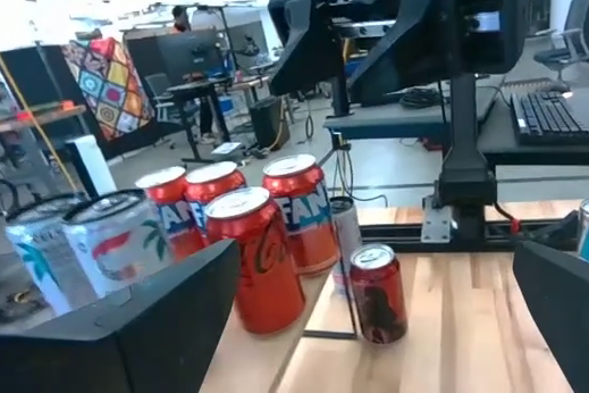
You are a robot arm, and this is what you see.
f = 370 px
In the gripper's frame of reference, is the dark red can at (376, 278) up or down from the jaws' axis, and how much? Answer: down: 19.3 cm
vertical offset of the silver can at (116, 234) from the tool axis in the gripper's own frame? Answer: down: 5.2 cm
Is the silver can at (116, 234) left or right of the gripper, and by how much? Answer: left: 16.0 cm
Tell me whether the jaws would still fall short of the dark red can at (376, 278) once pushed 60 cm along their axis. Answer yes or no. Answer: no
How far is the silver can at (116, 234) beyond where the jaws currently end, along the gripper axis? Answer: 11.8 cm
